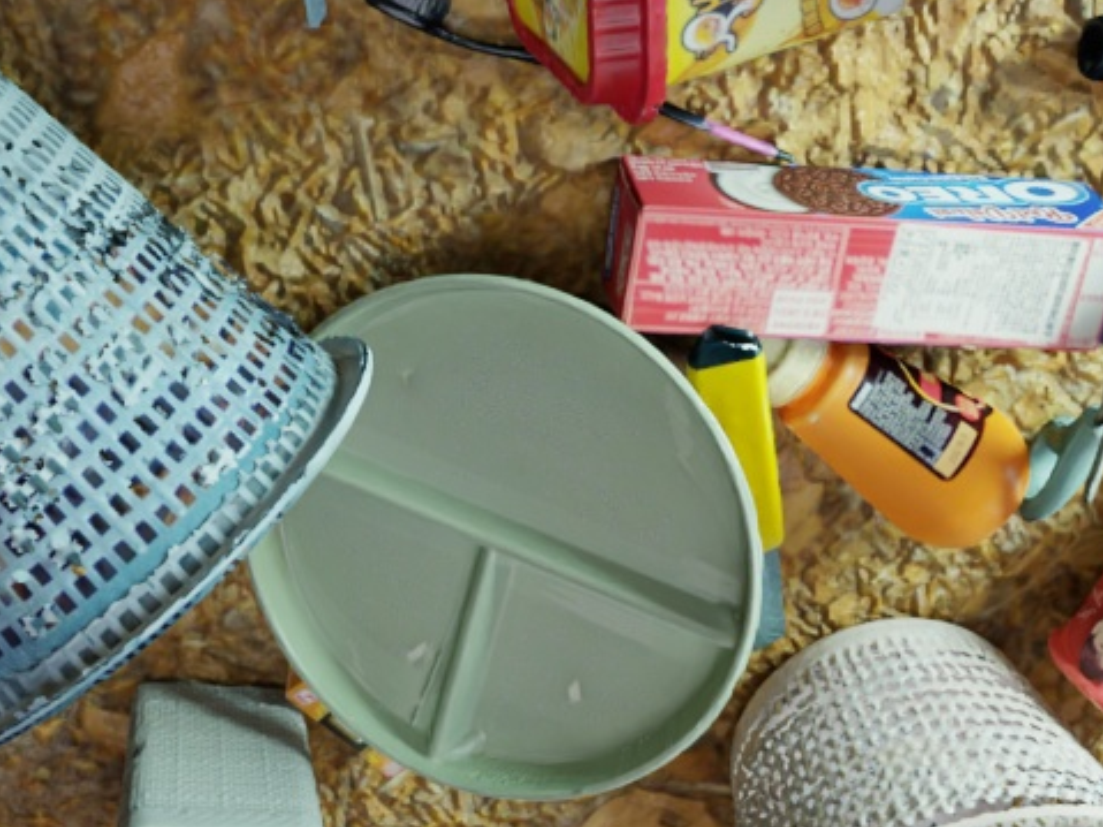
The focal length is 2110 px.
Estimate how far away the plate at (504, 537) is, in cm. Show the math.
Edges: (504, 276), (504, 798)
Actual span across the line of sight ~ 21.6 cm
Span in pixels = 798 - 276 = 522 px
Distance from the camera = focal length * actual span / span in pixels = 2110 * 21.6 / 522 = 87.3 cm
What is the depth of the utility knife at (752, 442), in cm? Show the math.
Edges: (709, 328), (783, 633)
Actual span across the line of sight ~ 13.6 cm
Span in pixels = sqrt((783 - 709)**2 + (633 - 328)**2) = 314 px
Distance from the camera = focal length * actual span / span in pixels = 2110 * 13.6 / 314 = 91.4 cm
